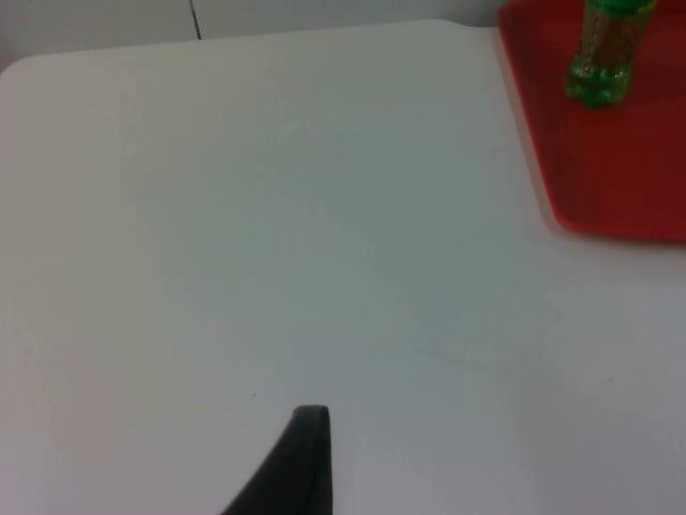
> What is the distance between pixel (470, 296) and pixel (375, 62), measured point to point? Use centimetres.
~31.7 centimetres
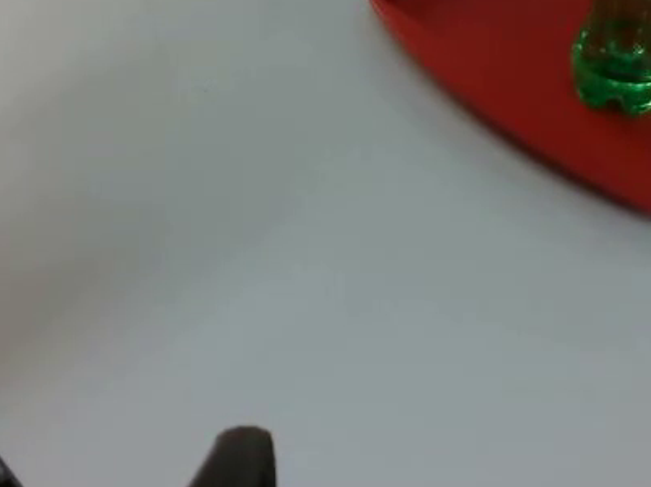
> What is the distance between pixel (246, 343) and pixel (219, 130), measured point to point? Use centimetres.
~15.3 centimetres
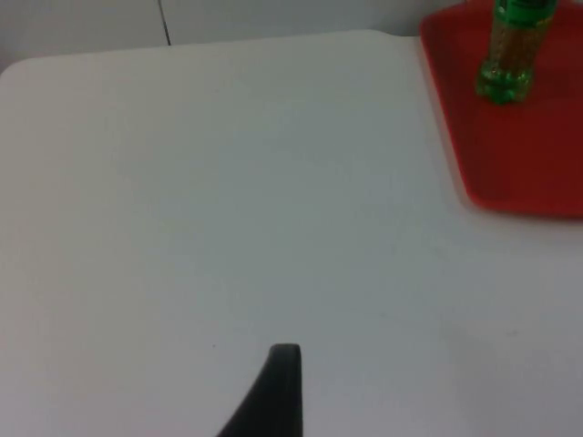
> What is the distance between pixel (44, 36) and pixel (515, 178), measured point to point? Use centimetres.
~59.0 centimetres
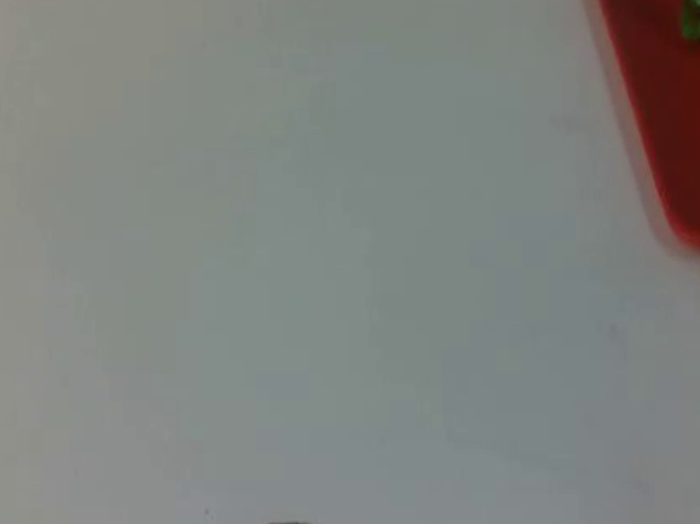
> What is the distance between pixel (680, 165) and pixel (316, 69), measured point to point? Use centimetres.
~22.8 centimetres
